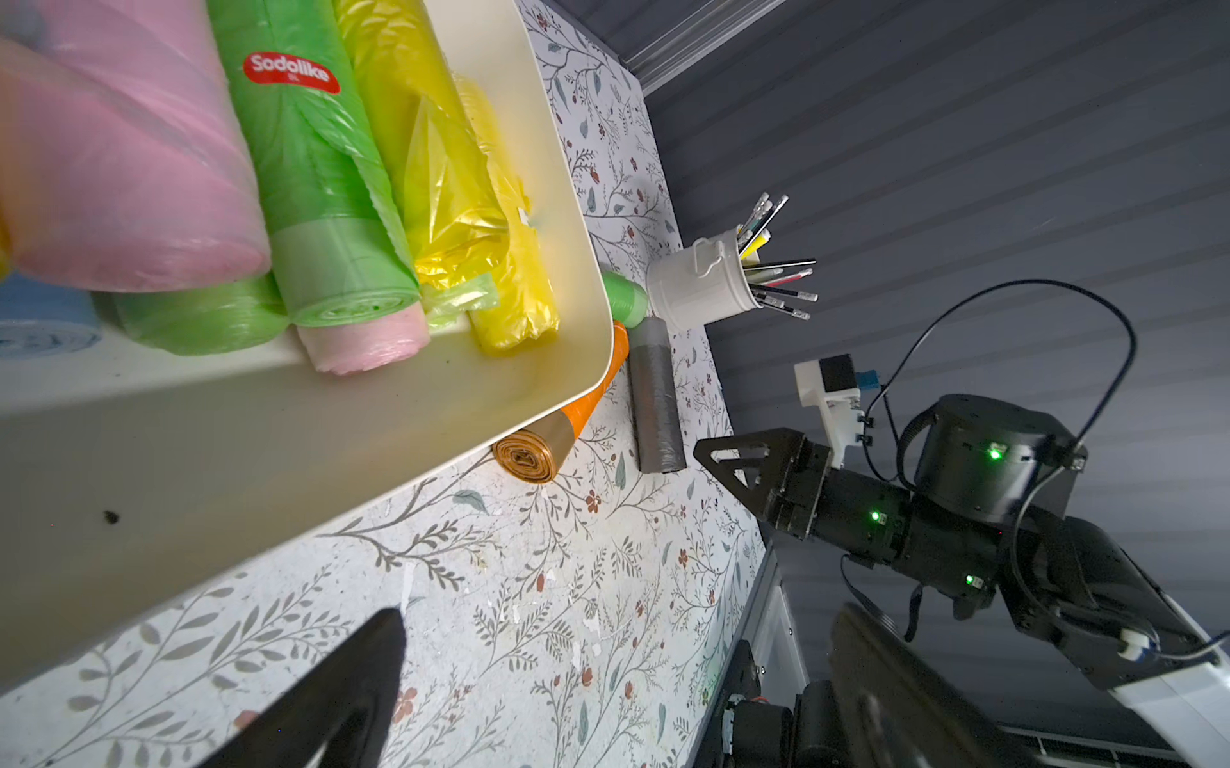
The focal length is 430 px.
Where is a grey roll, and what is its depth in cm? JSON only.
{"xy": [651, 372], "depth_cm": 41.9}
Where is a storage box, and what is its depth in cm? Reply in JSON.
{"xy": [228, 449], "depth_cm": 16.9}
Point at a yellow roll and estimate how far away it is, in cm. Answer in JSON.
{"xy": [523, 318], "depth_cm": 26.4}
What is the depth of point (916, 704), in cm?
6.8
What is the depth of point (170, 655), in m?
0.149
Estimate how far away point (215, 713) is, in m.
0.155
